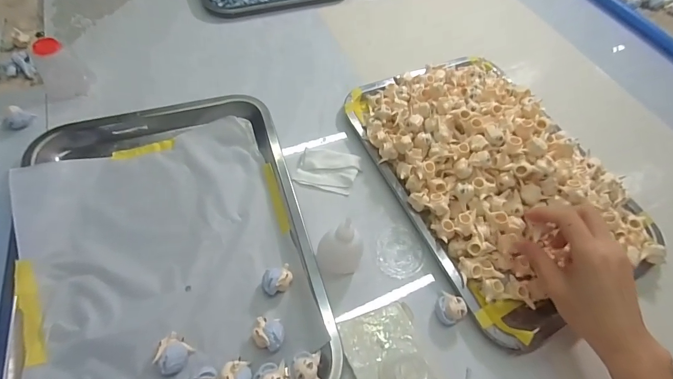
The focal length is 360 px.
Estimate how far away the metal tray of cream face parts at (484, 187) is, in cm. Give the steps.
Edge pixels: (363, 85), (541, 345)
Actual size ≈ 37.0 cm
Size in the image = √((541 − 363)² + (345 − 85)²) = 315 px
Depth = focal length × actual size ÷ size in the image = 360 × 37.0 ÷ 315 = 42.3 cm
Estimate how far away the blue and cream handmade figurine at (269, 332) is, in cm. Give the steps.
Edge pixels: (271, 318), (271, 352)
Actual size ≈ 2.9 cm
Size in the image = 352 − 318 = 34 px
Depth = focal length × actual size ÷ size in the image = 360 × 2.9 ÷ 34 = 30.7 cm
